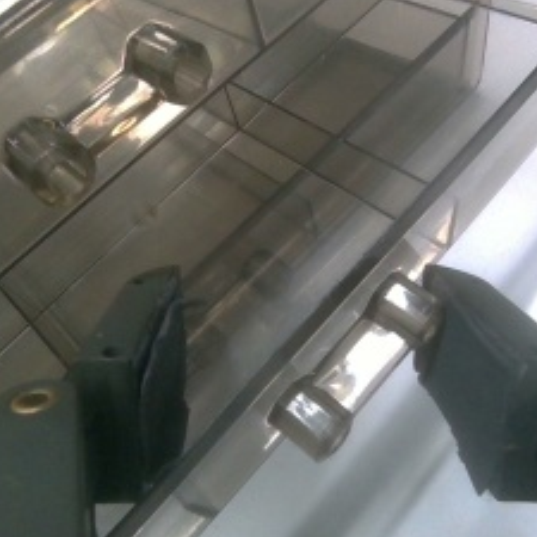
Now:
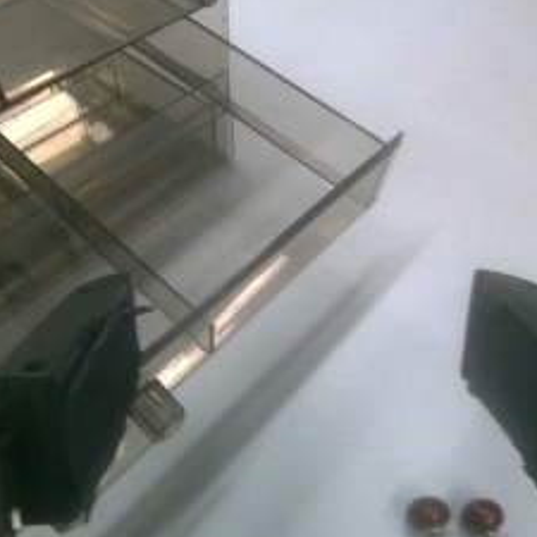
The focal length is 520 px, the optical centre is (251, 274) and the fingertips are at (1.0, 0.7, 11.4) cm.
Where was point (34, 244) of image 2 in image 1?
[280, 224]
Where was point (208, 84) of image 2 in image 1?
out of view
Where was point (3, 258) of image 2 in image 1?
[249, 249]
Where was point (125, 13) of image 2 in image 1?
out of view
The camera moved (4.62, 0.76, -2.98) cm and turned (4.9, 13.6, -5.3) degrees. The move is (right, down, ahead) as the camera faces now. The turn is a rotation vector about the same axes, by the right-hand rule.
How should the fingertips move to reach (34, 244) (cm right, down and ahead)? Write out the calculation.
Match in image 1: (280, 224)
Lens distortion: small
Corrected for the turn = (280, 224) rotated by (-4.9, -13.6, 5.3) degrees = (158, 266)
Disparity in x = 158 - 34 = 124 px
Pixels from centre = 158 - 251 = -93 px
Depth = (focal length * move right - pixels from centre * move ahead) / disparity = (520 * 4.62 - (-93) * (-2.98)) / 124 = (2402.4 - 277.14) / 124 = 2125.26 / 124 = 17.1 cm
Right of the camera = (x - centre x) * depth / focal length = (34 - 251) * 17.1 / 520 = -7.1 cm
Down from the camera = (y - centre y) * depth / focal length = (244 - 274) * 17.1 / 520 = -1.0 cm
From the fingertips = (right, down, depth) - fingertips = (-7.1, -1.0, 17.1) - (1.0, 0.7, 11.4) = (-8.1, -1.7, 5.7) cm
Between the fingers? no
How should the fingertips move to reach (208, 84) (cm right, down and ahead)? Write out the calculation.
Match in image 1: out of view, so can't triangulate
Depth by eye ≈ 18.7 cm
Right of the camera = (x - centre x) * depth / focal length = (208 - 251) * 18.7 / 520 = -1.5 cm
Down from the camera = (y - centre y) * depth / focal length = (84 - 274) * 18.7 / 520 = -6.8 cm
From the fingertips = (right, down, depth) - fingertips = (-1.5, -6.8, 18.7) - (1.0, 0.7, 11.4) = (-2.5, -7.5, 7.3) cm
Between the fingers? no
